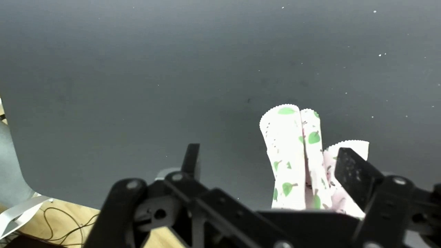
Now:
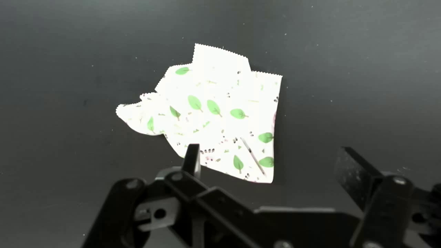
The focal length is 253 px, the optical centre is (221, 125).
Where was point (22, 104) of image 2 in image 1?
[191, 99]
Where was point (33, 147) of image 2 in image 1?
[198, 133]
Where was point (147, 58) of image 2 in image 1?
[314, 61]
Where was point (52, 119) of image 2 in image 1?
[218, 111]
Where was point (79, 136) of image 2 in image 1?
[241, 123]
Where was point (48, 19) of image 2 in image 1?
[222, 30]
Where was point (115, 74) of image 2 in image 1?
[282, 74]
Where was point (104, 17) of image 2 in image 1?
[276, 27]
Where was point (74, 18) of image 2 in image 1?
[247, 28]
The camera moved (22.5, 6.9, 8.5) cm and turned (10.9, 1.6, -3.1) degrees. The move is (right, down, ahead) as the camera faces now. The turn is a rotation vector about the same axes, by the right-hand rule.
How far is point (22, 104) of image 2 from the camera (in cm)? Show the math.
Match in image 1: (191, 99)
Lens distortion: small
With the camera's turn undone = (191, 99) rotated by (-10.9, -1.6, 3.1) degrees = (184, 145)
Shift in x = 184 - 22 = 162 px
Pixels from centre = 184 - 221 = -37 px
Depth = (focal length * move right - pixels from centre * move ahead) / shift = (253 * 22.5 - (-37) * 8.5) / 162 = (5692.5 - (-314.5)) / 162 = 6007 / 162 = 37.1 cm
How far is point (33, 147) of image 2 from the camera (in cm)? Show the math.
Match in image 1: (198, 133)
Lens distortion: small
With the camera's turn undone = (198, 133) rotated by (-10.9, -1.6, 3.1) degrees = (188, 181)
Shift in x = 188 - 33 = 155 px
Pixels from centre = 188 - 221 = -33 px
Depth = (focal length * move right - pixels from centre * move ahead) / shift = (253 * 22.5 - (-33) * 8.5) / 155 = (5692.5 - (-280.5)) / 155 = 5973 / 155 = 38.5 cm
